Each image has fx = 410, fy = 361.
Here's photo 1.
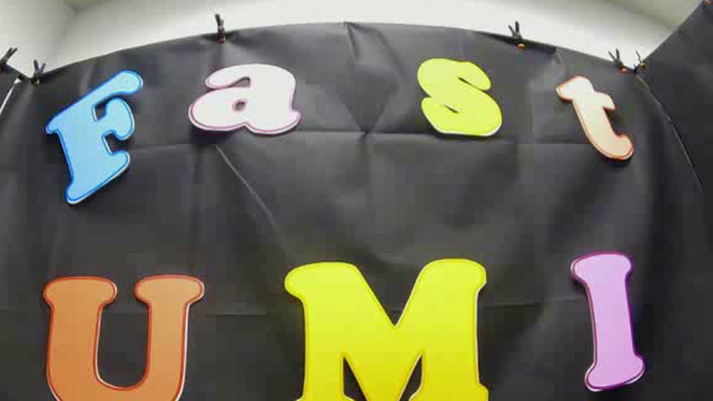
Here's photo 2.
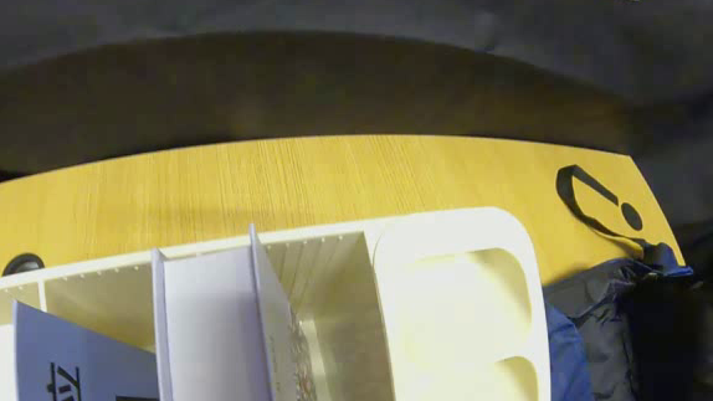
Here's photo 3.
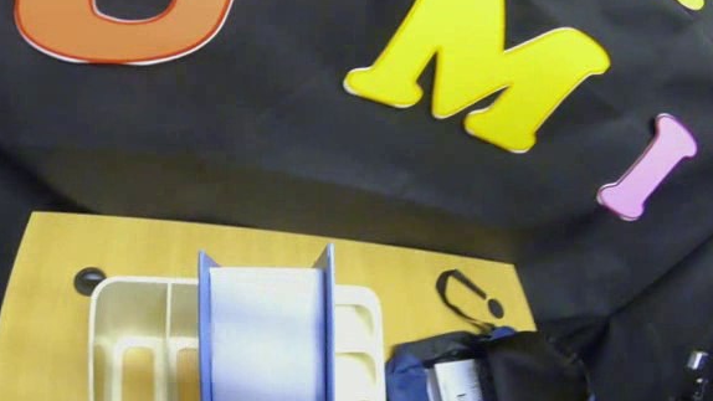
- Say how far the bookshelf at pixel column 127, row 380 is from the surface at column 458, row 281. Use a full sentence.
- In the real scene, the bookshelf at pixel column 127, row 380 and the surface at column 458, row 281 are separated by 710 mm, point to point.
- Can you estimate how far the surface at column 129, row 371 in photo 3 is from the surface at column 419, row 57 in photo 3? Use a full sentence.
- The straight-line distance between the surface at column 419, row 57 in photo 3 and the surface at column 129, row 371 in photo 3 is 617 mm.
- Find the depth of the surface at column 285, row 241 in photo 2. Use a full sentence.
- The scene depth at the surface at column 285, row 241 in photo 2 is 177 mm.
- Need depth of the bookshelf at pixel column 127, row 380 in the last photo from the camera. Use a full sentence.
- Looking through the camera, the bookshelf at pixel column 127, row 380 in the last photo is about 400 mm away.
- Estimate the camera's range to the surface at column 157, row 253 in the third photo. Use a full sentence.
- The distance between the lens and the surface at column 157, row 253 in the third photo is 574 mm.
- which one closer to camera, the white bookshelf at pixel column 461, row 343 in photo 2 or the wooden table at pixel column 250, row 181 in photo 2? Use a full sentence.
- The white bookshelf at pixel column 461, row 343 in photo 2 and the wooden table at pixel column 250, row 181 in photo 2 differ in depth, and the closer of them is the white bookshelf.
